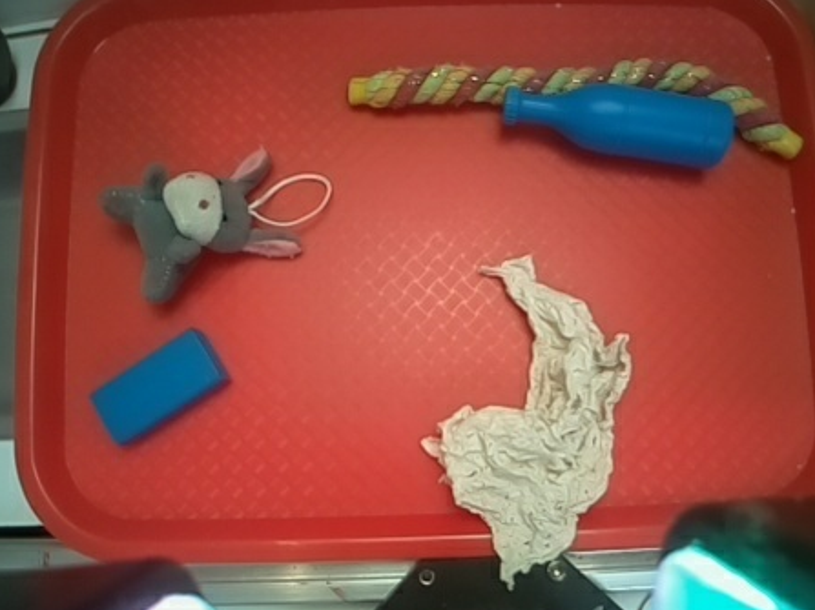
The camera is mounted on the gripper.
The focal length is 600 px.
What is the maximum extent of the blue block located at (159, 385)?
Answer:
Roughly 6.3 cm at its longest.
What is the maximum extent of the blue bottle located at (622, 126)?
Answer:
Roughly 11.1 cm at its longest.
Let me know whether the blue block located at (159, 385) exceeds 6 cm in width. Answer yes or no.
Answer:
No.
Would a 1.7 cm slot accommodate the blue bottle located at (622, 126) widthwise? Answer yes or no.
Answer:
No.
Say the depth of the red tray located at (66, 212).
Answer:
Roughly 28.9 cm.
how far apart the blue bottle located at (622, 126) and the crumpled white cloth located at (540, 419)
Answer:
About 14.3 cm, straight-line.
